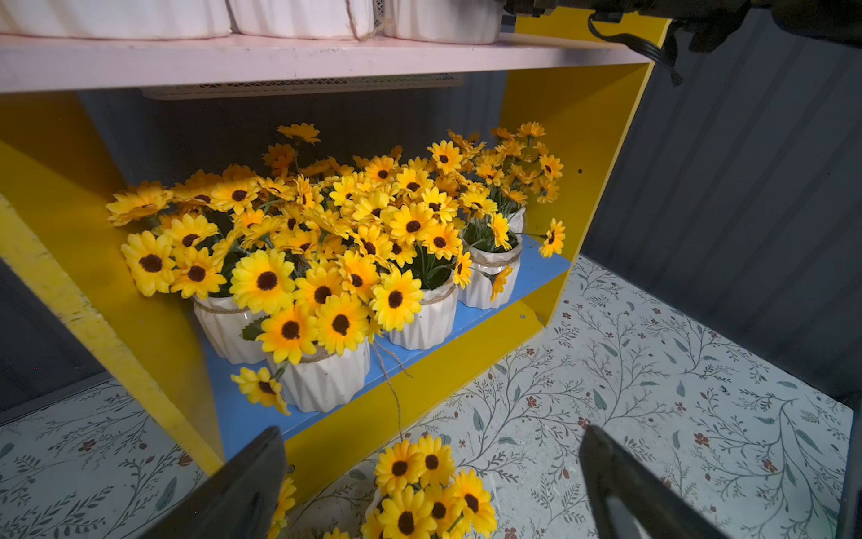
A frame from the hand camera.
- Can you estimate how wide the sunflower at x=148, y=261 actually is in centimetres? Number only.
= 2.8
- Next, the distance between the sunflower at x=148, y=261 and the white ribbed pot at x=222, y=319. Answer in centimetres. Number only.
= 9.1
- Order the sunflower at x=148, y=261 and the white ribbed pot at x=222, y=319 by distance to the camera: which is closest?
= sunflower
